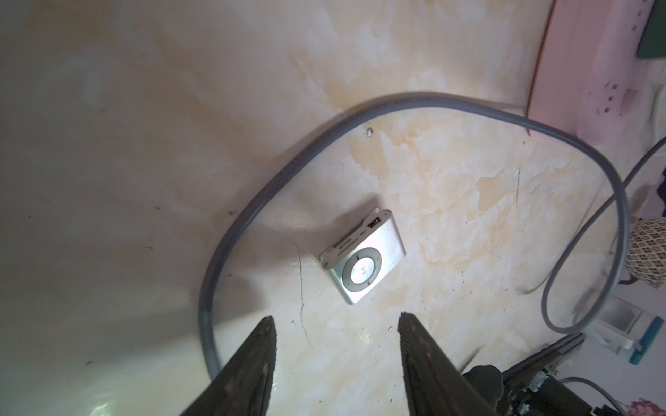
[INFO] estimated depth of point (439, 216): 146 millimetres
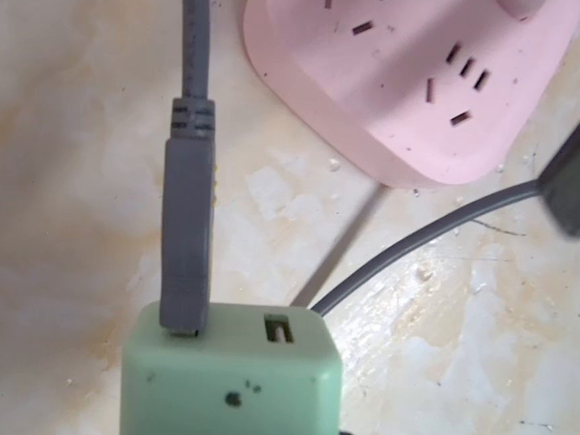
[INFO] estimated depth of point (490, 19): 158 millimetres
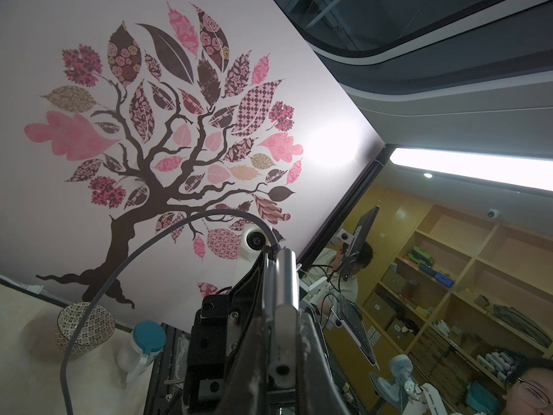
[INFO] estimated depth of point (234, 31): 612 millimetres
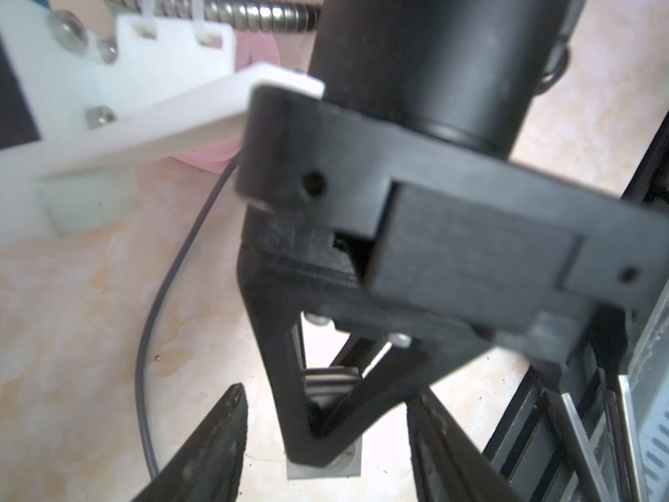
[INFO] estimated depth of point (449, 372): 80 millimetres
